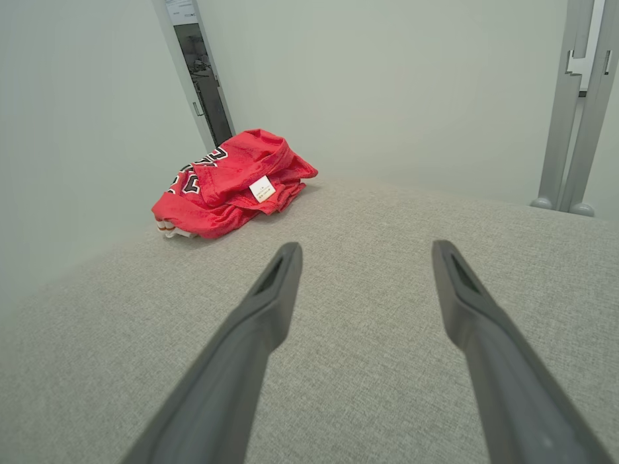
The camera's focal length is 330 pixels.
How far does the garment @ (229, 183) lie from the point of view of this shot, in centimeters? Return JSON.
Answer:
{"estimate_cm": 43}
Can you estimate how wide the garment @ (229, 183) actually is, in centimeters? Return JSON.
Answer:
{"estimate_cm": 19}
